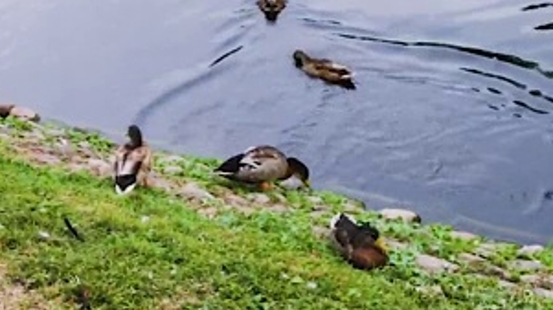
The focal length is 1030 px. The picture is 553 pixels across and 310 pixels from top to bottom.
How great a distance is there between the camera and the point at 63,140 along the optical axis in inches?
531

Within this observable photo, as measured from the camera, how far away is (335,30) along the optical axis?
1840 cm

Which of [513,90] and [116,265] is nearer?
[116,265]

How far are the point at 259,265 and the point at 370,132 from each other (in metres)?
6.79

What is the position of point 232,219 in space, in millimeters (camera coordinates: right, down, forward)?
(-420, 613, 9824)

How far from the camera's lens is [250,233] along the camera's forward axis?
362 inches

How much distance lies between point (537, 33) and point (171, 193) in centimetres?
825

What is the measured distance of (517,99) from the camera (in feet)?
48.5

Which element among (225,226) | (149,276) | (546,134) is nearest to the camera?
(149,276)

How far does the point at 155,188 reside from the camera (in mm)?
10753

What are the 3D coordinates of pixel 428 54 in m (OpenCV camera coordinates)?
(2.45, -1.62, 16.50)

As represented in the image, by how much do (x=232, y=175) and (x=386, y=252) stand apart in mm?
3070

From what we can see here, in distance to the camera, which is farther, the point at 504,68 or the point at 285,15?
the point at 285,15

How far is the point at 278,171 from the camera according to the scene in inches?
472

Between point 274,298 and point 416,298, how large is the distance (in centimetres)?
123

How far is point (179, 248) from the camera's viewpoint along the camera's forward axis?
838 centimetres

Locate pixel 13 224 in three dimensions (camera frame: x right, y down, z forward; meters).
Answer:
(-2.16, 0.57, 8.51)

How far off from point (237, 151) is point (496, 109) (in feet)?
12.3

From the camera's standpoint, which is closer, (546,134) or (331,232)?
(331,232)

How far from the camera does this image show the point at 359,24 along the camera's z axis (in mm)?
18251

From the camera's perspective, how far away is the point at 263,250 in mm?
8631

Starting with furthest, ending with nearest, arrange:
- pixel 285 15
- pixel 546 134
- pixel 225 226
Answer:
1. pixel 285 15
2. pixel 546 134
3. pixel 225 226

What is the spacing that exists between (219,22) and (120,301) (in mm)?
12326
